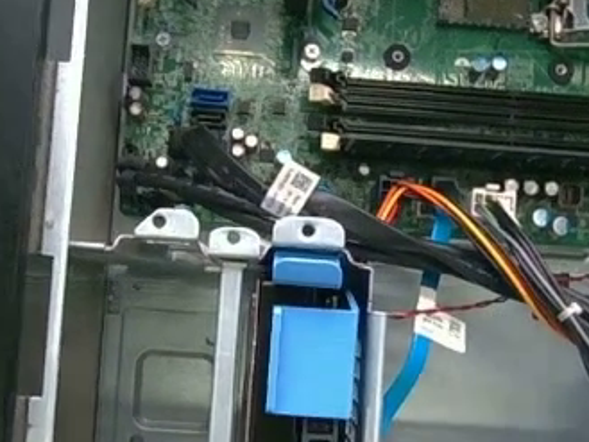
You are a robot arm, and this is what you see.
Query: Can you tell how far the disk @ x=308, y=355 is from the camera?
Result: Approximately 6.7 in.
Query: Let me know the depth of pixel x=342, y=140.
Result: The camera is 11.7 in from pixel x=342, y=140.
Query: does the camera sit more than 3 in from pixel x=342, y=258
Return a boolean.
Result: true
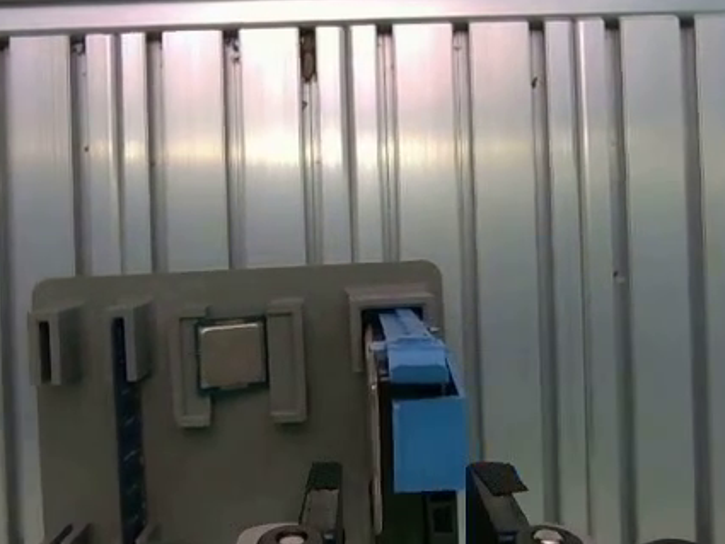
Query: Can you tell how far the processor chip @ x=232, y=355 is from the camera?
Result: Approximately 13.2 in.
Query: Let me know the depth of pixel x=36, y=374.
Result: The camera is 12.7 in from pixel x=36, y=374.
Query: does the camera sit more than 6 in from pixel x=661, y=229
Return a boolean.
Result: true
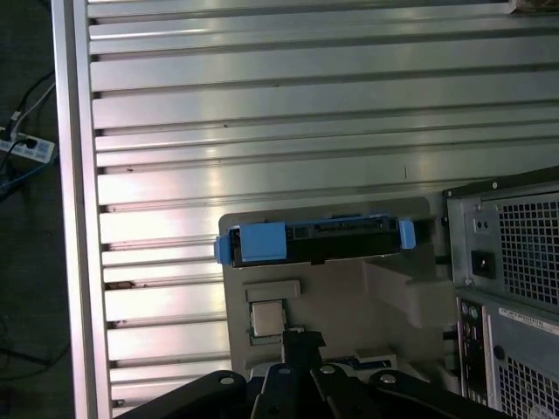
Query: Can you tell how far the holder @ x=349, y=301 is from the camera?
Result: Approximately 13.8 in.
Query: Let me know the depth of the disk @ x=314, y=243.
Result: The camera is 8.0 in from the disk @ x=314, y=243.
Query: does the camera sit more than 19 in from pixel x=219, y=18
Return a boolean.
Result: false
